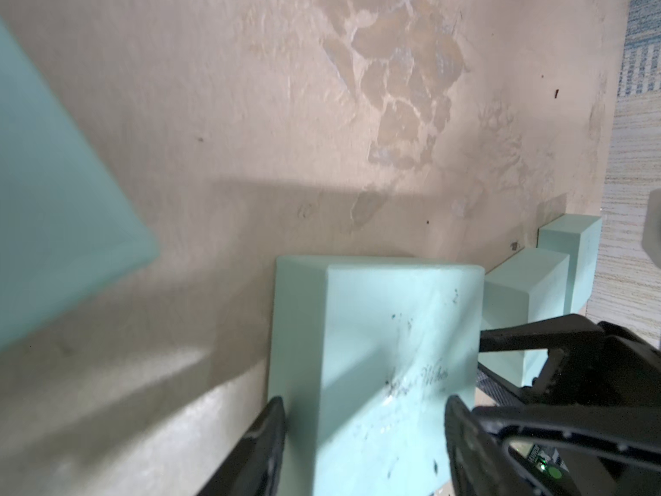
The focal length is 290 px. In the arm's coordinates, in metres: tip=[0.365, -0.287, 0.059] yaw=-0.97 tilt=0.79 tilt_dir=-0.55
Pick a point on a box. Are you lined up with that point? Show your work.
Box: pixel (384, 341)
Going straight down, the gripper lands at: (368, 407)
Error right in the picture ≈ 0.008 m
Error up in the picture ≈ 0.019 m
Picture right, in the arm's axes = (cos(yaw), sin(yaw)) = (cos(-0.97), sin(-0.97)) = (0.565, -0.825)
Picture up, in the arm's axes = (-sin(yaw), cos(yaw)) = (0.825, 0.565)
Move = error right · picture right + error up · picture up = 0.008 · (0.565, -0.825) + 0.019 · (0.825, 0.565) = (0.020, 0.004) m
Goal = tip + move = (0.365, -0.287) + (0.020, 0.004) = (0.385, -0.283) m
Distance to move = √(0.020² + 0.004²) = 0.02040 m
Lined up (within 0.02 m)? 0.02040 ≥ 0.02, so no
